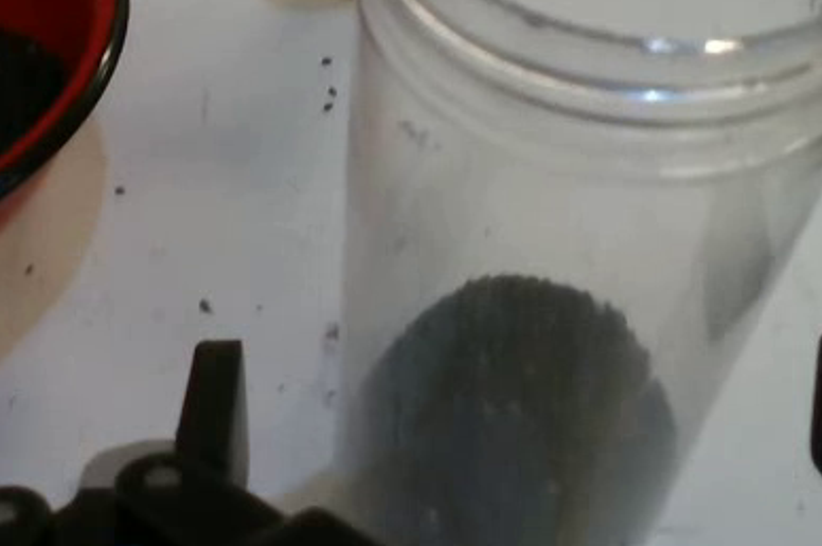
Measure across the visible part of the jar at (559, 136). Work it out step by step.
Real size ≈ 6.0 cm
Opposite edges: (356, 46), (796, 241)
Apparent size = √((796 - 356)² + (241 - 46)²) = 481 px
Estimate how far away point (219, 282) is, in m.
0.327
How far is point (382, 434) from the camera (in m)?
0.208
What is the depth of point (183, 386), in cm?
30.7
